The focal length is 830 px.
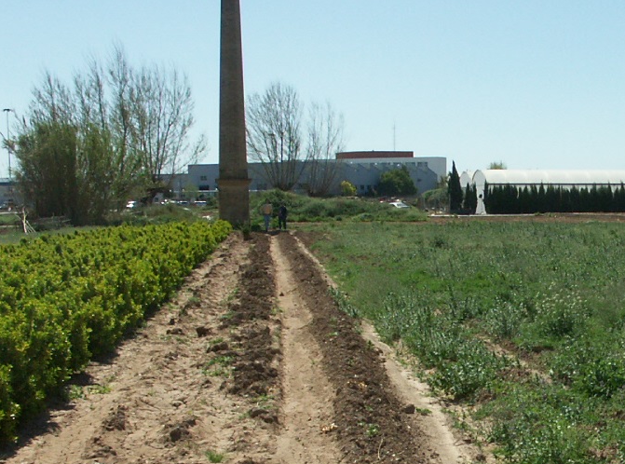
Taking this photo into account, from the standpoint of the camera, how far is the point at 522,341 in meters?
11.1

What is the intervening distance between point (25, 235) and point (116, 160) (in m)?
16.0

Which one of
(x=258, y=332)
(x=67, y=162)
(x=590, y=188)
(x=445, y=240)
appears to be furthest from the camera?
(x=590, y=188)

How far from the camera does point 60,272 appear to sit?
13.9 m

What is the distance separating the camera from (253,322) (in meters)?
14.6

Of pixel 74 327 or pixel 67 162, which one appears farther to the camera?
pixel 67 162

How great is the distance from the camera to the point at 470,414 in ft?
27.7

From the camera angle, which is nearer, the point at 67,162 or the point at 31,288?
the point at 31,288

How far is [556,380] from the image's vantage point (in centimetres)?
902

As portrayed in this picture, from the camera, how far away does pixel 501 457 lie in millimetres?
7097

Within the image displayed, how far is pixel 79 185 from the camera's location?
4067 cm

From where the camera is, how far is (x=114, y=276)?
13.6 m

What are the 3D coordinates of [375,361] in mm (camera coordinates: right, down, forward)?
(798, 1652, 10708)

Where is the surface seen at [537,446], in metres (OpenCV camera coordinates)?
(1.78, 1.70, 6.81)

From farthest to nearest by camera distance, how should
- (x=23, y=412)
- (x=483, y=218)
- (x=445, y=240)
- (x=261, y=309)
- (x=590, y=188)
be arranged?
(x=590, y=188) → (x=483, y=218) → (x=445, y=240) → (x=261, y=309) → (x=23, y=412)

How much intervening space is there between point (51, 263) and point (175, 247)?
659 cm

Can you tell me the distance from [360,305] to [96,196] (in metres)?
28.6

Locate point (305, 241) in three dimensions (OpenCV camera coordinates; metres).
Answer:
(-0.36, 0.44, 38.00)

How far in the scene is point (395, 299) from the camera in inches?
589

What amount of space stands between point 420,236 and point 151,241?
634 inches

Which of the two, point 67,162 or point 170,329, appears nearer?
point 170,329

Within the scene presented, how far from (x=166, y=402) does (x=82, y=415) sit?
1.02 m

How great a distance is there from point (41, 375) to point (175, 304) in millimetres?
8154
